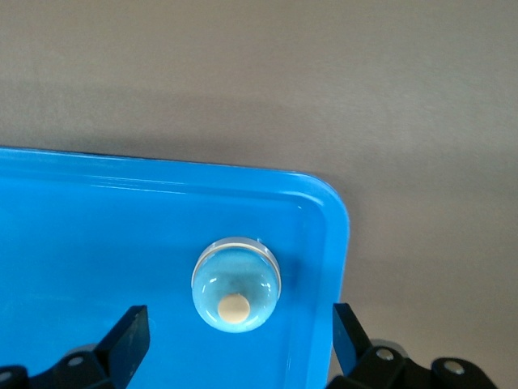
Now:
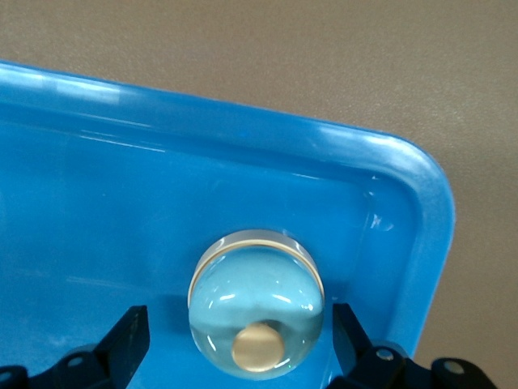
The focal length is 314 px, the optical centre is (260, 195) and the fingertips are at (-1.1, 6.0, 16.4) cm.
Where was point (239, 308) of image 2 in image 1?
[221, 286]
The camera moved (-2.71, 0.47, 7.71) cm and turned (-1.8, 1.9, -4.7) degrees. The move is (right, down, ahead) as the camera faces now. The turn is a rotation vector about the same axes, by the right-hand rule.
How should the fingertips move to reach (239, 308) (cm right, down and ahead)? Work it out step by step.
Same point in image 1: (221, 286)
Lens distortion: small
Corrected for the turn = (221, 286) rotated by (1.8, -1.9, 4.7) degrees = (204, 272)
Parallax in y = 272 − 308 = -36 px
Pixels from centre = 272 − 195 = 77 px
Depth = (focal length × move down − pixels from centre × move ahead) / parallax = (314 × 0.47 − 77 × 7.71) / (-36) = (147.58 − 593.67) / (-36) = -446.09 / (-36) = 12.4 cm
Right of the camera = (x − centre x) × depth / focal length = (239 − 260) × 12.4 / 314 = -0.8 cm
Down from the camera = (y − centre y) × depth / focal length = (308 − 195) × 12.4 / 314 = 4.5 cm
Offset = (right, down, depth) − fingertips = (-0.8, 4.5, 12.4) − (-1.1, 6.0, 16.4) = (0.3, -1.5, -4.0) cm
Between the fingers? no
